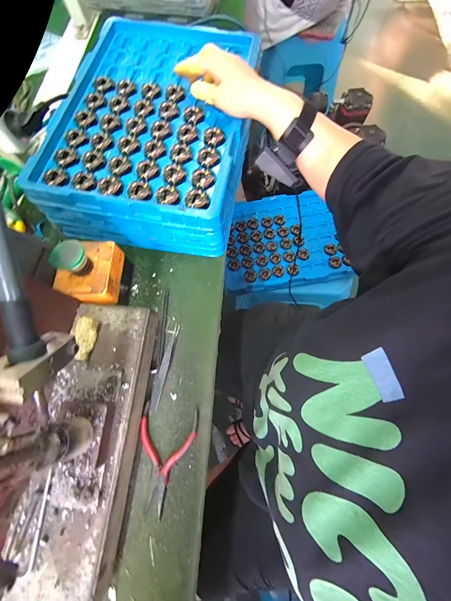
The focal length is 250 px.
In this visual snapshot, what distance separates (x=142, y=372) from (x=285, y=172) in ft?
1.129

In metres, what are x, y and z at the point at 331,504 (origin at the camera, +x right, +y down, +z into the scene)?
(0.084, 0.161, 0.198)

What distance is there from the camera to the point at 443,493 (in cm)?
14.6

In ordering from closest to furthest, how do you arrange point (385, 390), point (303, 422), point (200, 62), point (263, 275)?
point (385, 390), point (303, 422), point (200, 62), point (263, 275)

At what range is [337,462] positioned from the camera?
0.664 feet

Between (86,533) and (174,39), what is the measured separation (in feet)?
2.320

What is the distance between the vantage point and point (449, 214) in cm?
19.3

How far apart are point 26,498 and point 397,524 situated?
1.115ft

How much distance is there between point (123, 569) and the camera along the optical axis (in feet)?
0.912

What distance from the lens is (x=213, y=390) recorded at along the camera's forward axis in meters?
0.337

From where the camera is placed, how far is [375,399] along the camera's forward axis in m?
0.192

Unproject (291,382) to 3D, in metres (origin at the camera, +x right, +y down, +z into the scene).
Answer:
(0.068, 0.084, 0.255)

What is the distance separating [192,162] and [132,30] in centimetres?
32.1

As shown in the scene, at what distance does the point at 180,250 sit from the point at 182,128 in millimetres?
175

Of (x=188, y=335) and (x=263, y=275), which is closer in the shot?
(x=188, y=335)

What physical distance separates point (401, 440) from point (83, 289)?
34.8 cm

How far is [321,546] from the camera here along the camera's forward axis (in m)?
0.198

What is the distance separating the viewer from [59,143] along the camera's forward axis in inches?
14.15

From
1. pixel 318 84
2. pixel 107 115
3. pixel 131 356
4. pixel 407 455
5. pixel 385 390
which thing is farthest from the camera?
pixel 318 84

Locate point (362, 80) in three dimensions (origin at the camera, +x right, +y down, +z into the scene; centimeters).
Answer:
(85.1, -136.1, 155.6)

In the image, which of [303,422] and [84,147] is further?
[84,147]

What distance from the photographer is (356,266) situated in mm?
334
